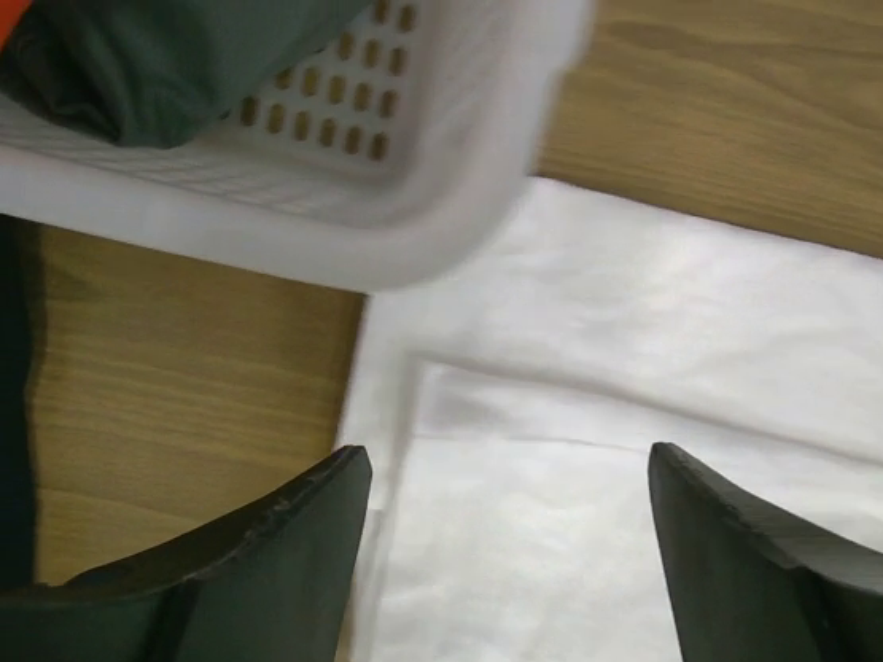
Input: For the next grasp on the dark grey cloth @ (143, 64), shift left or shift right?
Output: left
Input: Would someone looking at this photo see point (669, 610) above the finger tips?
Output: no
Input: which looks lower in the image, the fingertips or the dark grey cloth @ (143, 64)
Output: the fingertips
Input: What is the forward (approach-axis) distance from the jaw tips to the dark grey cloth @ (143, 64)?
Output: ~10 centimeters
